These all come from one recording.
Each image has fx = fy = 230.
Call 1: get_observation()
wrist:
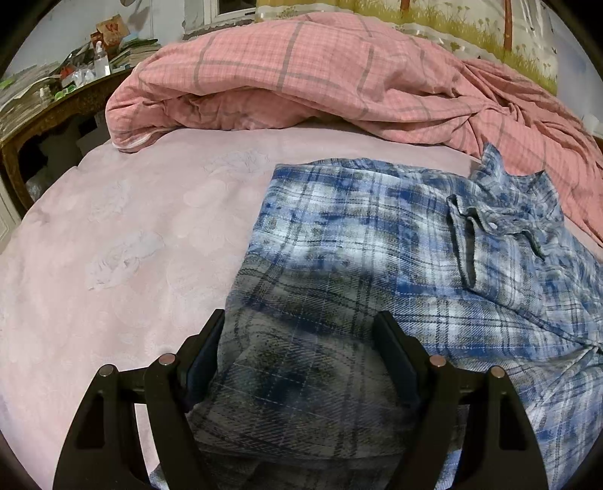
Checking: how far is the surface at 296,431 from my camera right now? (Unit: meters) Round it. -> 0.07
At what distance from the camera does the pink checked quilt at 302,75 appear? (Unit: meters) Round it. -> 0.22
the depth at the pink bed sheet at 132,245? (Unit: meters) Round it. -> 0.15
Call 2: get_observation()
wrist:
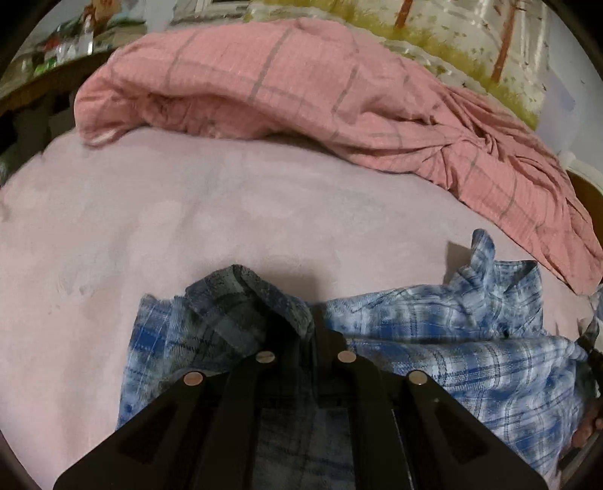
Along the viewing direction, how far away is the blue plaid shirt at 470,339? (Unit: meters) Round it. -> 0.15
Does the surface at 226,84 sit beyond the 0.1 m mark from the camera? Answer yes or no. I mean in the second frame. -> yes
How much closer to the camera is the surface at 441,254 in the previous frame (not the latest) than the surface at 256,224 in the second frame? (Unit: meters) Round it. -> 0.05
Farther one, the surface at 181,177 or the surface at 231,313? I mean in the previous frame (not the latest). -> surface at 181,177
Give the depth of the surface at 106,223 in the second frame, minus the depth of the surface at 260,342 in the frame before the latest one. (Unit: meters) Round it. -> 0.05
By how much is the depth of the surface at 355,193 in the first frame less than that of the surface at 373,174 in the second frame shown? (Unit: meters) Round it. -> 0.13
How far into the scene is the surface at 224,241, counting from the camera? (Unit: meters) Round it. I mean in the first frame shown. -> 0.15
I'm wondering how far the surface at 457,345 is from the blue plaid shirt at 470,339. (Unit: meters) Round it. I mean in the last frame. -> 0.03
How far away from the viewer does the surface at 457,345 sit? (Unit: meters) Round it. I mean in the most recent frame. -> 0.13
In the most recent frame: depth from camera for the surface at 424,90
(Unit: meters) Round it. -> 0.30
